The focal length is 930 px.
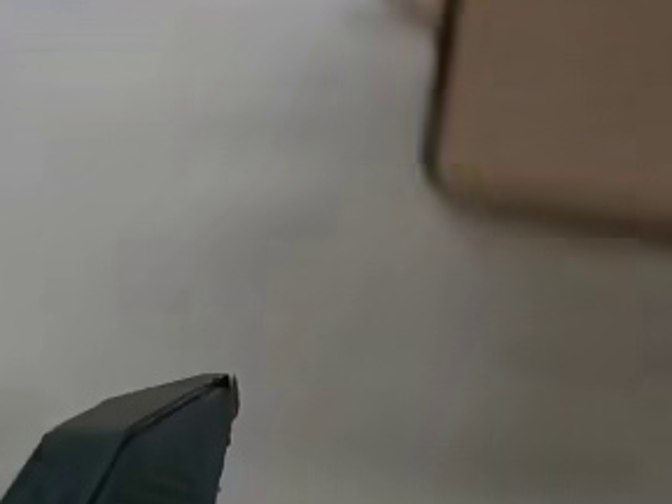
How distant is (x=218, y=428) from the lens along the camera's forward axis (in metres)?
0.100

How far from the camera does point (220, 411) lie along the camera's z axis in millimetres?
101

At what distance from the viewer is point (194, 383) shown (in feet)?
0.327

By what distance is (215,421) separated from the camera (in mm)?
99

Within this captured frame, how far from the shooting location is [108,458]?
74mm

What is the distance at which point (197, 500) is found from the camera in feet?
0.298

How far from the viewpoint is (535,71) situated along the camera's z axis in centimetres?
18.7
